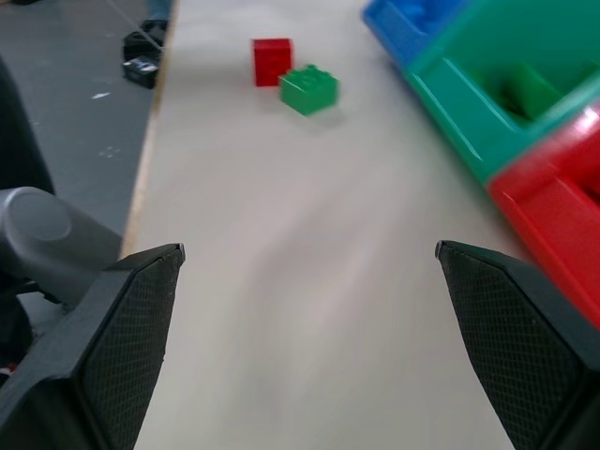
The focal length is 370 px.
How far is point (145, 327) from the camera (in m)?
0.074
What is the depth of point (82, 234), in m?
0.391
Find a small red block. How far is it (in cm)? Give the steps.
Pixel: (272, 52)
Edge pixels: (254, 62), (292, 62)
Size in pixels = 292 − 254 = 38 px
Real size ≈ 3.0 cm
Depth = focal length × real size ÷ size in pixels = 370 × 3.0 ÷ 38 = 29.2 cm
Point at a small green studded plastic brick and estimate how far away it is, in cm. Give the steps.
Pixel: (307, 89)
Edge pixels: (280, 98), (337, 81)
Size in pixels = √((337 − 280)² + (98 − 81)²) = 59 px
Real size ≈ 4.5 cm
Depth = focal length × real size ÷ size in pixels = 370 × 4.5 ÷ 59 = 28.2 cm
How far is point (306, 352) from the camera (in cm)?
15.0
